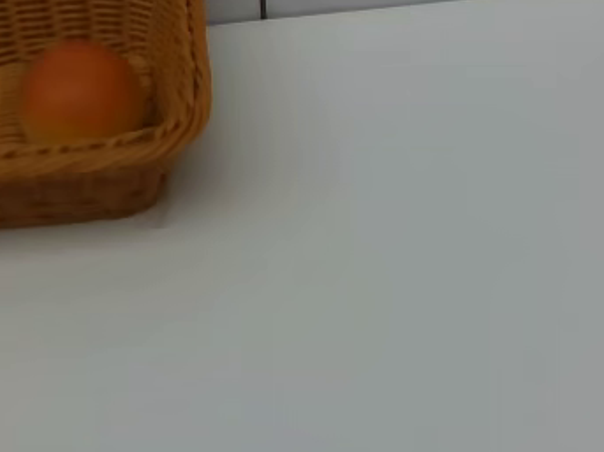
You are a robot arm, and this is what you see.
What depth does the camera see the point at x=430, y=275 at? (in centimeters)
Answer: ~52 cm
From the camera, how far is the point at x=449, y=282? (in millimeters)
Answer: ~513 mm
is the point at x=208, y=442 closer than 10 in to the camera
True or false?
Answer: false
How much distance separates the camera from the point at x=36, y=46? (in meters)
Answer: ~0.64 m
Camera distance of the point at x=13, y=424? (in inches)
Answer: ~18 in
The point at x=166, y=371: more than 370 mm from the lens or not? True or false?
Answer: true
